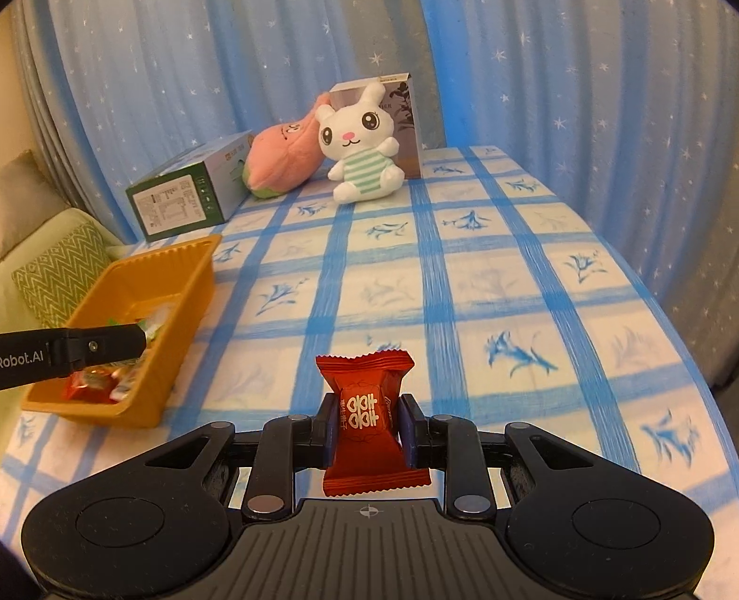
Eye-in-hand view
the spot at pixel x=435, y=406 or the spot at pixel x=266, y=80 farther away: spot at pixel x=266, y=80
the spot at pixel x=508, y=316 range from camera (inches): 12
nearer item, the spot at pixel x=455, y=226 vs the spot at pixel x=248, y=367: spot at pixel x=248, y=367
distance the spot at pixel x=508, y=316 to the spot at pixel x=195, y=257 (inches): 15
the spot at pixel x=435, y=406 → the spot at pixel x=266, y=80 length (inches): 34
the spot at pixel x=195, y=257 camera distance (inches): 17
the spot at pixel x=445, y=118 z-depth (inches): 29
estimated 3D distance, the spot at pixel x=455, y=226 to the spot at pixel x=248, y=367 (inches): 12
